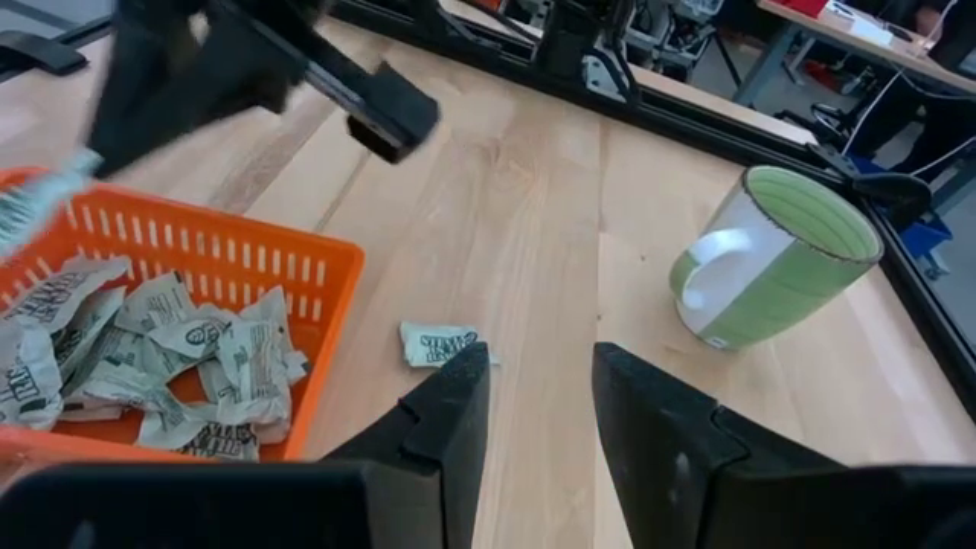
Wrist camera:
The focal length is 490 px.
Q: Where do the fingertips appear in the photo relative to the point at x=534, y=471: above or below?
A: above
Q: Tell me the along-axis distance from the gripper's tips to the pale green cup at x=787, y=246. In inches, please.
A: 6.3 in
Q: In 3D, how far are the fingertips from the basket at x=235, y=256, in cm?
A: 18.2 cm
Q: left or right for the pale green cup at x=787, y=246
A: right
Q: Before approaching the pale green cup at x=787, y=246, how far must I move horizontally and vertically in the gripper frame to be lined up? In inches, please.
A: right: 5.9 in, then down: 0.8 in
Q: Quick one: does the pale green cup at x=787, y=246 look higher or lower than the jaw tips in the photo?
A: higher
